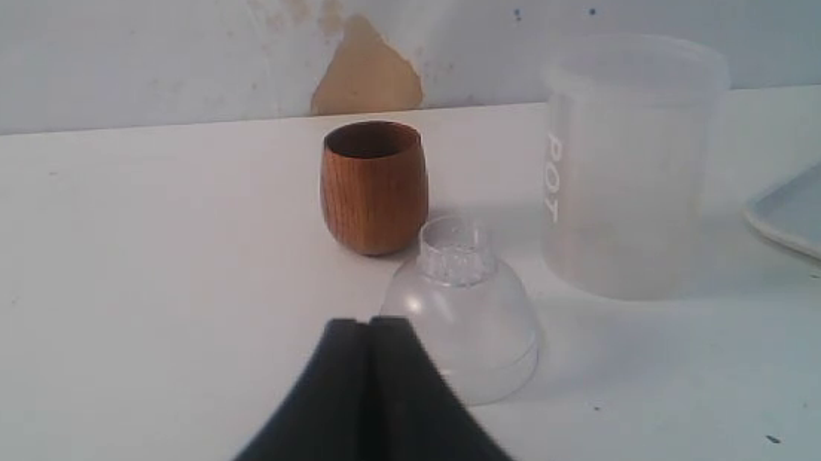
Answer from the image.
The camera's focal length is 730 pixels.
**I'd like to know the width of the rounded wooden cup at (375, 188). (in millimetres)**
around 73 mm

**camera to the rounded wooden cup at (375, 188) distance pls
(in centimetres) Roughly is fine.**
around 47 cm

